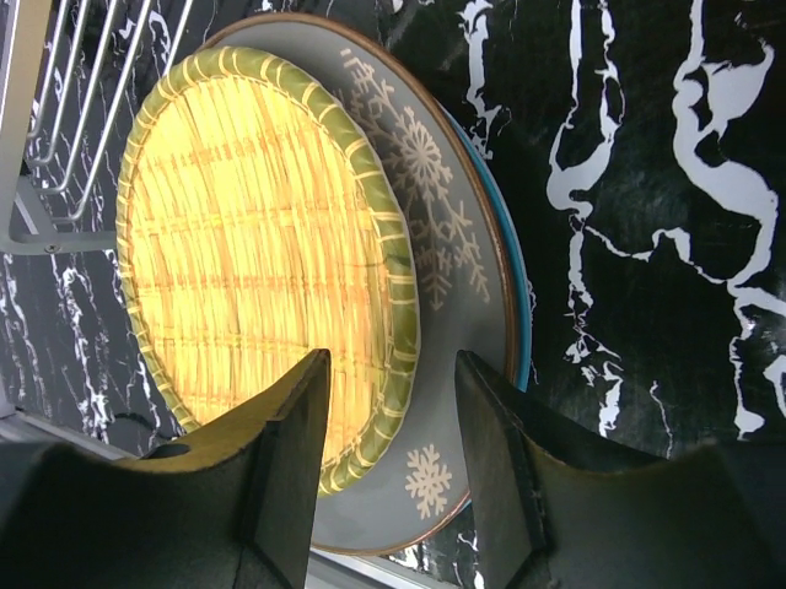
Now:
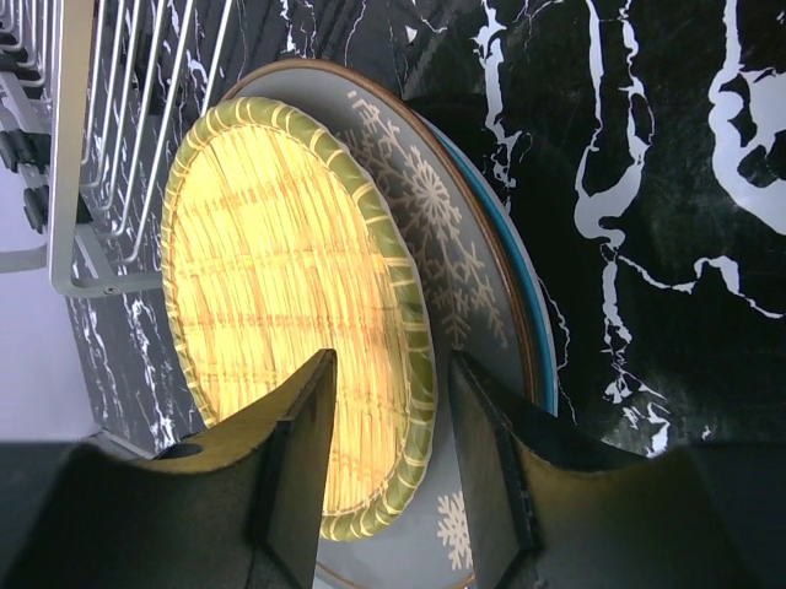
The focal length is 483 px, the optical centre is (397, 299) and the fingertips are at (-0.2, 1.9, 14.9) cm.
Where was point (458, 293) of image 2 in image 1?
[441, 252]
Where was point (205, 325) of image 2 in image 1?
[163, 287]
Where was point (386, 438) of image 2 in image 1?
[361, 394]
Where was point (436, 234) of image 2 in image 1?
[422, 195]
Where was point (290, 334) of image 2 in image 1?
[259, 295]
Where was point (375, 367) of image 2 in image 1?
[353, 324]
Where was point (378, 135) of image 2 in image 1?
[370, 95]
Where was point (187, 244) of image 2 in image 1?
[147, 201]
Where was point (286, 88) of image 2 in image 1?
[273, 42]
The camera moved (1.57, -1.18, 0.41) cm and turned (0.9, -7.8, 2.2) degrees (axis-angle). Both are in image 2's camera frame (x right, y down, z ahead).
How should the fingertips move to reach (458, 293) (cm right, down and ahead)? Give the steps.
Same point in image 1: (441, 252)
Lens distortion: small
Corrected for the turn = (441, 252) rotated by (-0.9, 7.8, -2.2) degrees = (507, 256)
Parallax in x = 507 - 458 = 49 px
Pixels from centre = 507 - 397 = 110 px
Depth = (focal length * move right - pixels from centre * move ahead) / parallax = (483 * 1.57 - 110 * 0.41) / 49 = (758.31 - 45.1) / 49 = 713.21 / 49 = 14.6 cm
Right of the camera = (x - centre x) * depth / focal length = (458 - 397) * 14.6 / 483 = 1.8 cm
Down from the camera = (y - centre y) * depth / focal length = (293 - 299) * 14.6 / 483 = -0.2 cm
Offset = (right, down, depth) - fingertips = (1.8, -0.2, 14.6) - (-0.2, 1.9, 14.9) = (2.0, -2.1, -0.3) cm
Between the fingers? maybe
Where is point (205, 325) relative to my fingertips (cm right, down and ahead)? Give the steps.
Same point in image 1: (163, 287)
Lens distortion: small
Corrected for the turn = (163, 287) rotated by (-0.9, 7.8, -2.2) degrees = (239, 302)
Parallax in x = 239 - 205 = 34 px
Pixels from centre = 239 - 397 = -158 px
Depth = (focal length * move right - pixels from centre * move ahead) / parallax = (483 * 1.57 - (-158) * 0.41) / 34 = (758.31 - (-64.78)) / 34 = 823.09 / 34 = 24.2 cm
Right of the camera = (x - centre x) * depth / focal length = (205 - 397) * 24.2 / 483 = -9.6 cm
Down from the camera = (y - centre y) * depth / focal length = (325 - 299) * 24.2 / 483 = 1.3 cm
Offset = (right, down, depth) - fingertips = (-9.6, 1.3, 24.2) - (-0.2, 1.9, 14.9) = (-9.4, -0.6, 9.3) cm
Between the fingers? no
